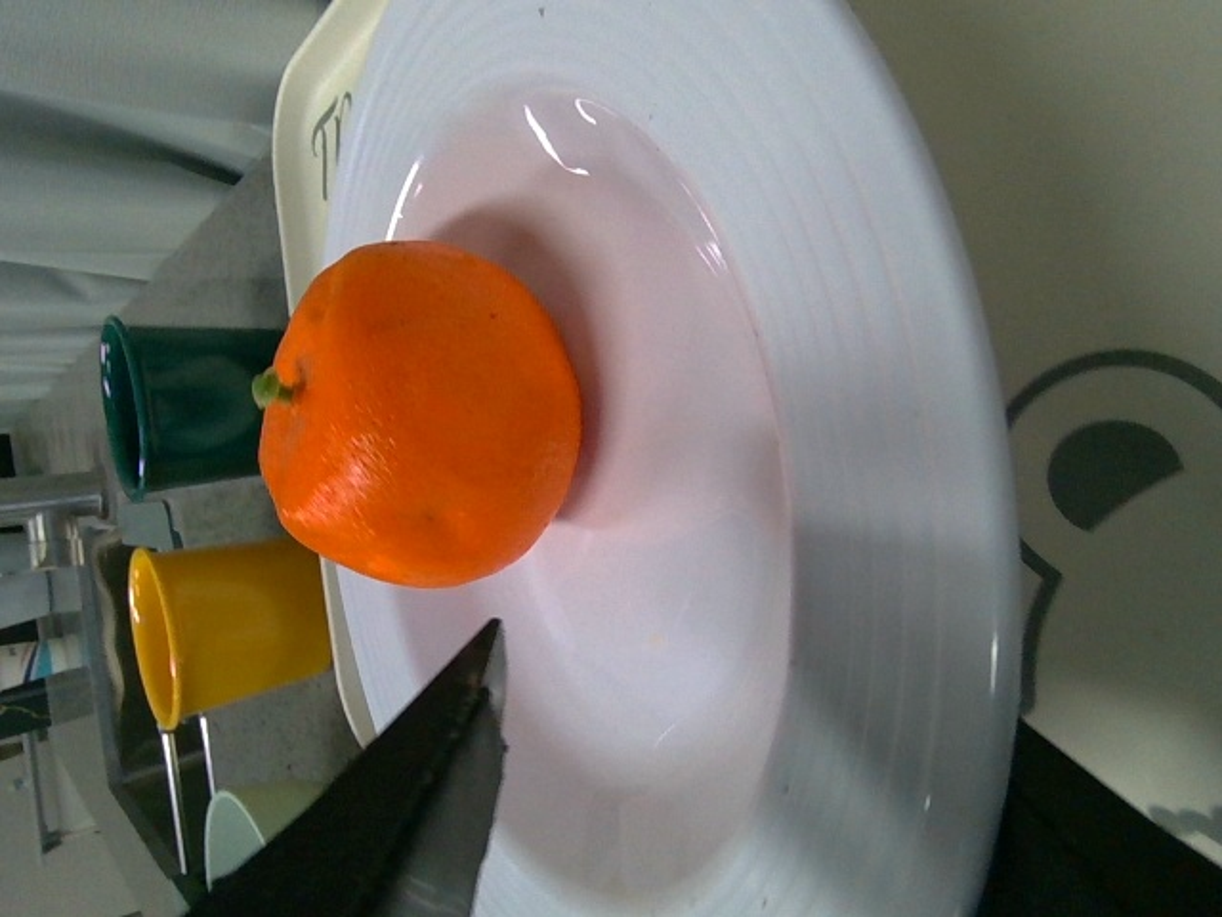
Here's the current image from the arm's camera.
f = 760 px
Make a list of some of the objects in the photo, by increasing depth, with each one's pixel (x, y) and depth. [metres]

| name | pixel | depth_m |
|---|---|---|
| light green cup | [239, 822] | 0.293 |
| dark green cup | [180, 407] | 0.298 |
| yellow cup | [212, 627] | 0.302 |
| gray curtain | [125, 125] | 0.331 |
| metal faucet | [50, 509] | 0.763 |

